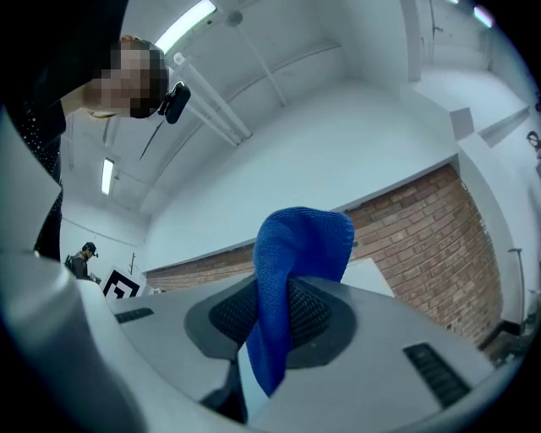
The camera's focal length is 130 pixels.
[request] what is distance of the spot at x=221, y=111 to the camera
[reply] 144.1 centimetres
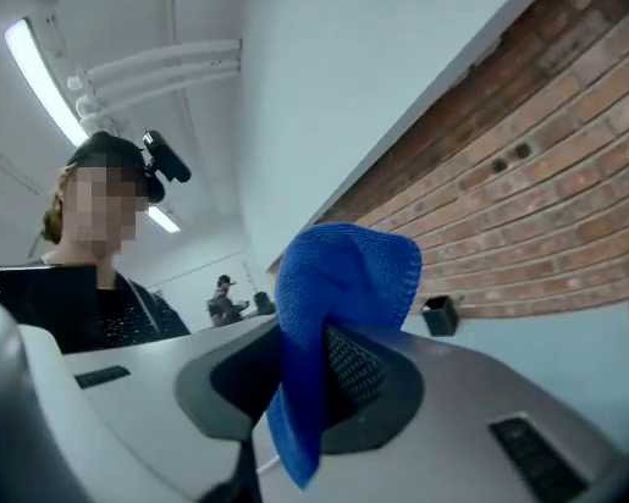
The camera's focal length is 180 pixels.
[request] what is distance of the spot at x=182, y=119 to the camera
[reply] 155.7 centimetres
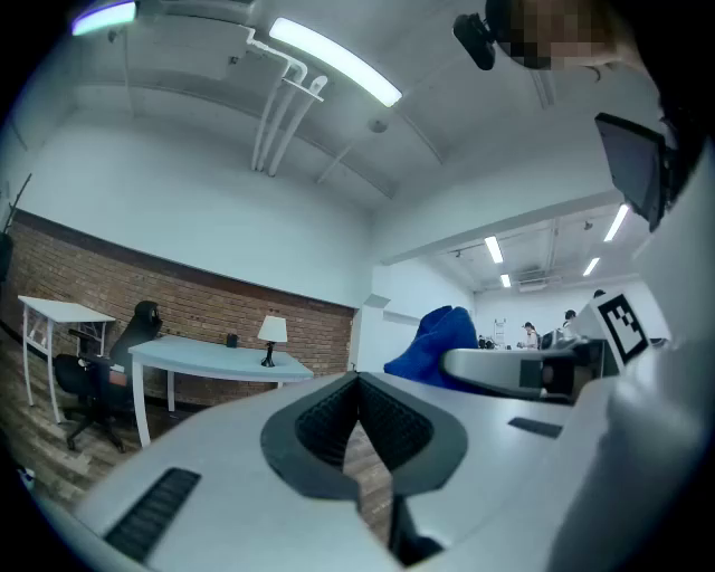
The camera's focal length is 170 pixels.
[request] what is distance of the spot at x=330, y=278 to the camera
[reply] 218.7 centimetres
